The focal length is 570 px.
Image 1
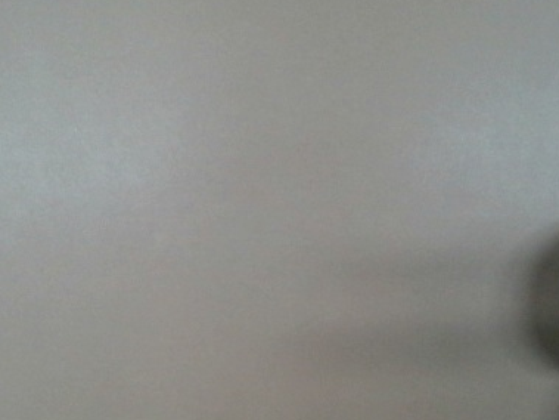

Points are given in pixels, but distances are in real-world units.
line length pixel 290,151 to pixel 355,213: 93 millimetres
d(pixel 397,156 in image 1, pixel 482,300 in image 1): 178 millimetres
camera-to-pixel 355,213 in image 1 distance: 598 millimetres
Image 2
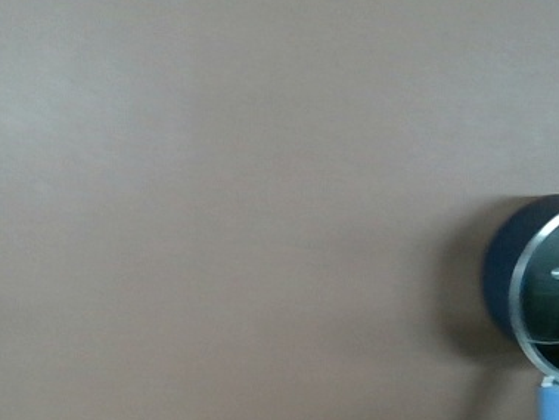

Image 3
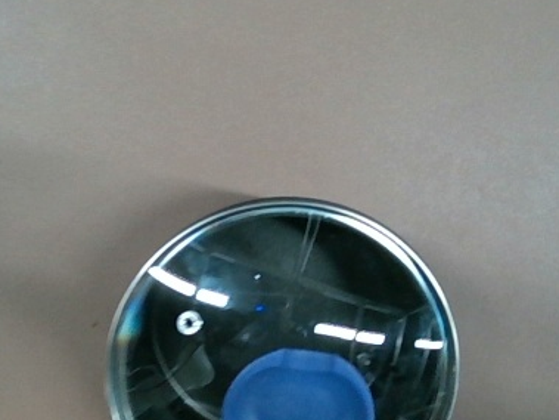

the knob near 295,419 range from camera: 217 millimetres
